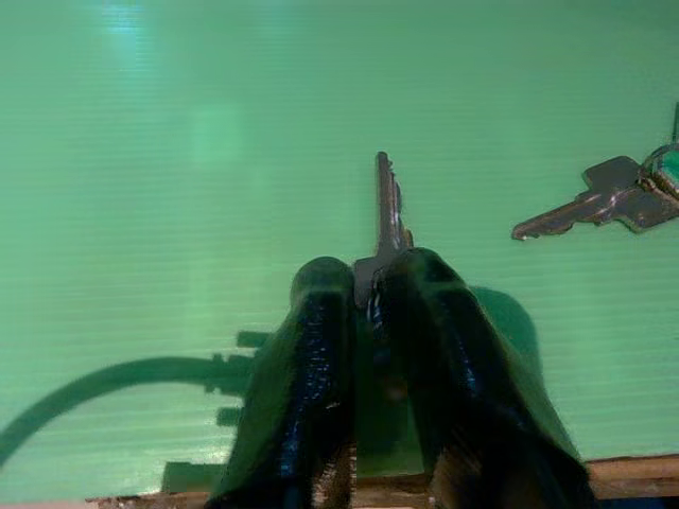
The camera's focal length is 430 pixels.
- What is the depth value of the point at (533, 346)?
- approx. 11.2 centimeters
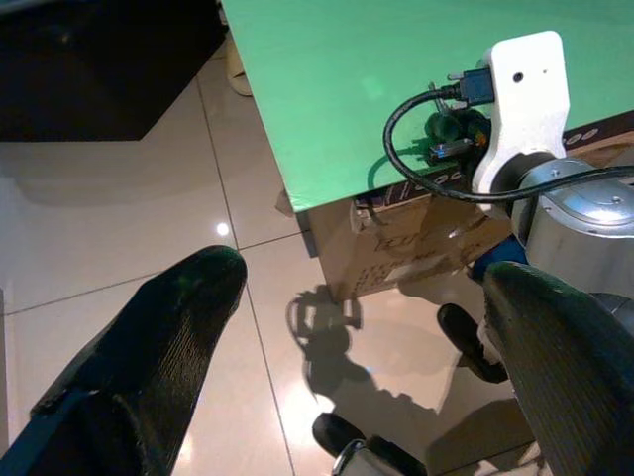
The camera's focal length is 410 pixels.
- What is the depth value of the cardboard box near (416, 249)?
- approx. 57.7 centimeters
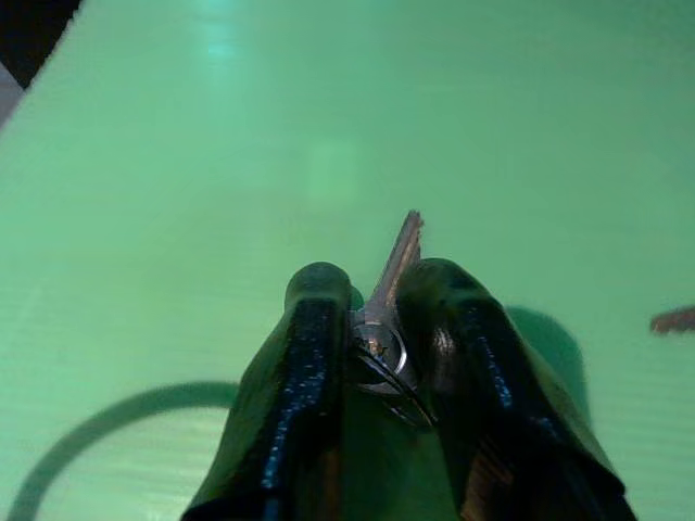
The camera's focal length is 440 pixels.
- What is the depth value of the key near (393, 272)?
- approx. 10.9 centimeters
